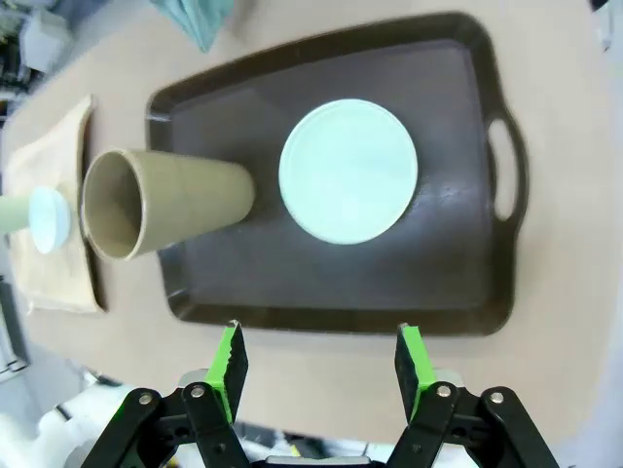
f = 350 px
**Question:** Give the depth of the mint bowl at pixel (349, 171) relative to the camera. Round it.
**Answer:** Approx. 32 cm

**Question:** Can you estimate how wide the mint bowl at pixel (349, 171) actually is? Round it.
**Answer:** Approx. 11 cm

